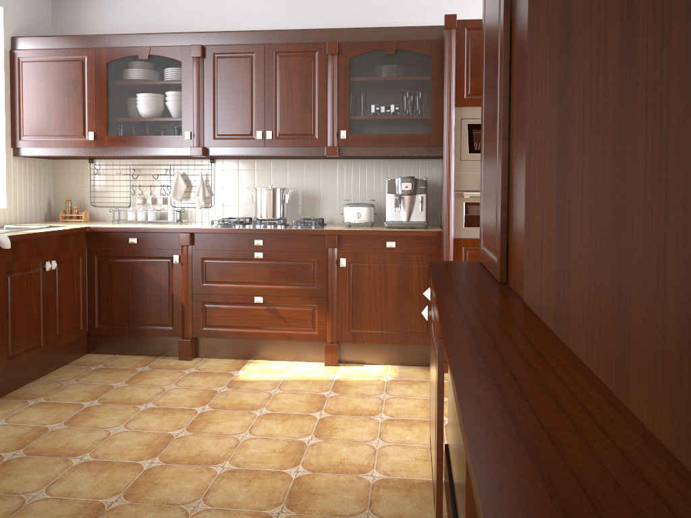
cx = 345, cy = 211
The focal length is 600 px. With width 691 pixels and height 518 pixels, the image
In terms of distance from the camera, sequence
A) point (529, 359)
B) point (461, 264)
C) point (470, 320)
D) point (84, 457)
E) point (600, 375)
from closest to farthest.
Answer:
1. point (529, 359)
2. point (470, 320)
3. point (600, 375)
4. point (461, 264)
5. point (84, 457)

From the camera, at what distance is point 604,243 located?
135 centimetres

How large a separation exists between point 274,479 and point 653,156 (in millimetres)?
1664

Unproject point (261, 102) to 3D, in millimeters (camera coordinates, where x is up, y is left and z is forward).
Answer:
(671, 520, 3689)

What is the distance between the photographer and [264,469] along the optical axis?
224 cm

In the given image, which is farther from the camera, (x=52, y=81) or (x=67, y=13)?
(x=67, y=13)

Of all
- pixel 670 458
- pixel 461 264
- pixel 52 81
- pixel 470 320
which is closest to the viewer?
pixel 670 458

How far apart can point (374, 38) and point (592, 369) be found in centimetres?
268

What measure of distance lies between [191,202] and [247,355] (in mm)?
1215

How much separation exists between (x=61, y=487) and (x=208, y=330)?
5.25 feet

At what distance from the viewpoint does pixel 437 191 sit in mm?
4040

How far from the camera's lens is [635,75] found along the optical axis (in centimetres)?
133

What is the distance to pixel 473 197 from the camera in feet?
11.3

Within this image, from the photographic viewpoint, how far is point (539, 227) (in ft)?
4.48

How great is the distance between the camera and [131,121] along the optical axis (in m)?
3.79

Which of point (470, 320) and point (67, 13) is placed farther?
point (67, 13)

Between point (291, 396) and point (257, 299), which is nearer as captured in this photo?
point (291, 396)

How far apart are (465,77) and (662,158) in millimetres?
2203

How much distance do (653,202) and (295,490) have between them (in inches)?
59.5

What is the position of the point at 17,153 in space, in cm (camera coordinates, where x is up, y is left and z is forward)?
(38, 215, 390)

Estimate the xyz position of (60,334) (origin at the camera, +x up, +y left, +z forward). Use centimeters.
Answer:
(-72, 166, 347)

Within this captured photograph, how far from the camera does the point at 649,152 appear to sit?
1332 millimetres

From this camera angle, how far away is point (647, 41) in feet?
4.34
